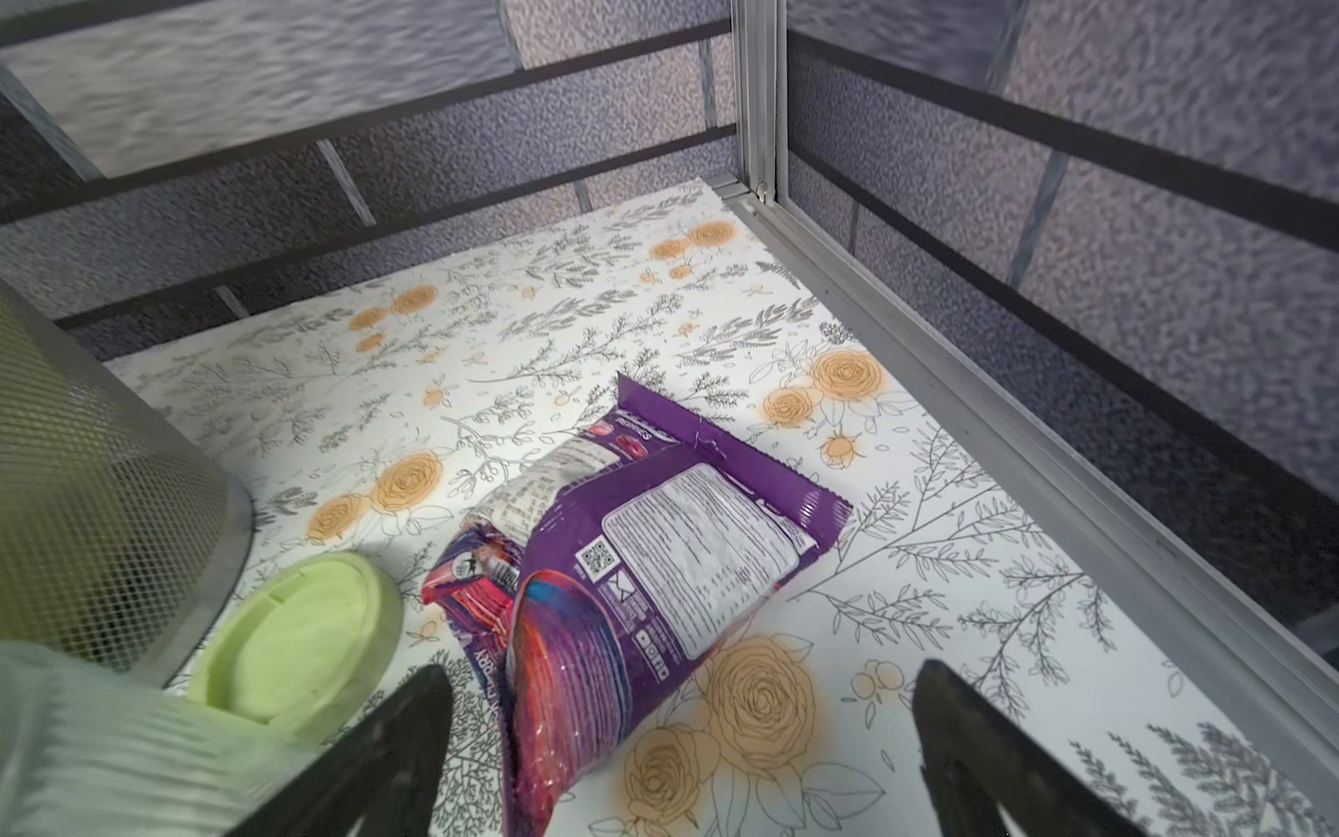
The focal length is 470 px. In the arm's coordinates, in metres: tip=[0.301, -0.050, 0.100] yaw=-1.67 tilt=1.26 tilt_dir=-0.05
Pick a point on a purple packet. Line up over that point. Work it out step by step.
Purple packet: at (662, 547)
Spot straight below the gripper: (719, 784)
Error right in the image ≈ -0.014 m
Error up in the image ≈ 0.062 m
Image right, in the arm's axes = (cos(yaw), sin(yaw)) = (cos(-1.67), sin(-1.67)) = (-0.099, -0.995)
Image up, in the arm's axes = (-sin(yaw), cos(yaw)) = (0.995, -0.099)
Move = error right × image right + error up × image up = -0.014 × (-0.099, -0.995) + 0.062 × (0.995, -0.099) = (0.063, 0.008) m
New position = tip + move = (0.301, -0.050) + (0.063, 0.008) = (0.364, -0.042) m
Distance to move = √(0.063² + 0.008²) = 0.064 m
Lined up already (within 0.02 m)? 0.064 ≥ 0.02, so no
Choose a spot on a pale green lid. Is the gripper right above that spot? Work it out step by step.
Pale green lid: at (295, 660)
Spot straight below the gripper: (719, 784)
Error right in the image ≈ -0.179 m
Error up in the image ≈ 0.041 m
Image right, in the arm's axes = (cos(yaw), sin(yaw)) = (cos(-1.67), sin(-1.67)) = (-0.099, -0.995)
Image up, in the arm's axes = (-sin(yaw), cos(yaw)) = (0.995, -0.099)
Move = error right × image right + error up × image up = -0.179 × (-0.099, -0.995) + 0.041 × (0.995, -0.099) = (0.059, 0.174) m
New position = tip + move = (0.301, -0.050) + (0.059, 0.174) = (0.360, 0.124) m
Distance to move = √(0.059² + 0.174²) = 0.184 m
Lined up (within 0.02 m)? 0.184 ≥ 0.02, so no
